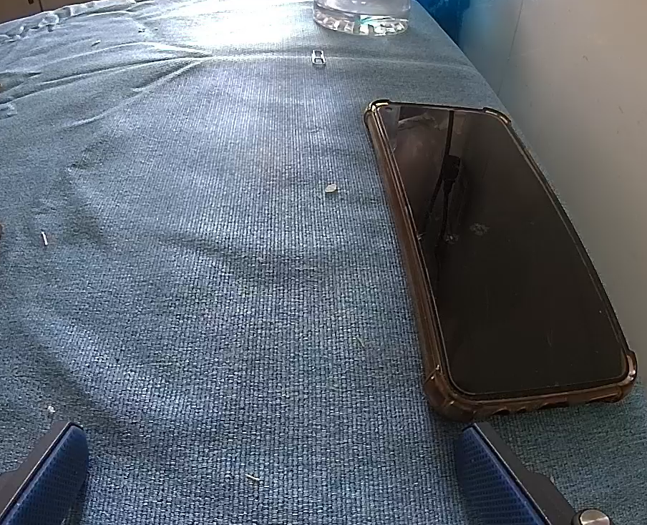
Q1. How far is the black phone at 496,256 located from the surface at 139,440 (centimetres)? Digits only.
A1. 13.2

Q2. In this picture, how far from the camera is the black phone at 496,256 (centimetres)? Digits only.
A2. 15.1

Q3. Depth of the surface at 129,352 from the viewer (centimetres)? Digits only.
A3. 12.3

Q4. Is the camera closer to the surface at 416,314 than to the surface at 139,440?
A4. No

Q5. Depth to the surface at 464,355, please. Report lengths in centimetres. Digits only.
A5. 12.5

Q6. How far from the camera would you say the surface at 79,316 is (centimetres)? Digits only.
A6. 12.9

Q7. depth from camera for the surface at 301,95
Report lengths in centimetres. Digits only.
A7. 23.0

